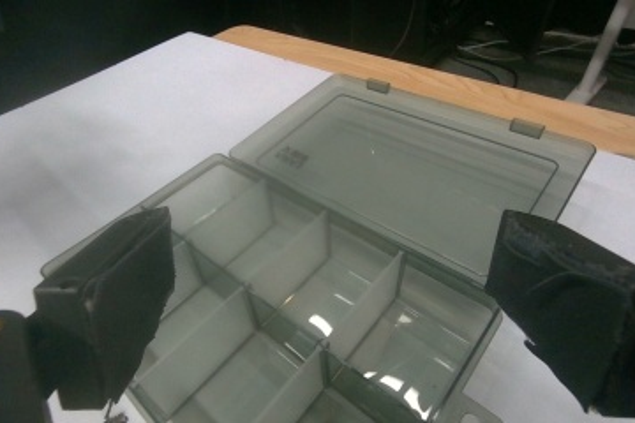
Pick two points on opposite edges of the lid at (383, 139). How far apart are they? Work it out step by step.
Actual span ≈ 20.2 cm
Edges: (300, 99), (536, 214)
Apparent span = √((536 − 300)² + (214 − 99)²) = 263 px
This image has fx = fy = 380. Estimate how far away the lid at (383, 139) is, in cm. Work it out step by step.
Depth = focal length × actual span ÷ apparent span = 380 × 20.2 ÷ 263 = 29.2 cm
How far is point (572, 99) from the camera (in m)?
1.36
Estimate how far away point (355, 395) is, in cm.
17.1
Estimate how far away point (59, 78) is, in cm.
55.3
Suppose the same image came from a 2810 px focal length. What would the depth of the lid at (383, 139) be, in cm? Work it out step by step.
Depth = focal length × actual span ÷ apparent span = 2810 × 20.2 ÷ 263 = 215.8 cm
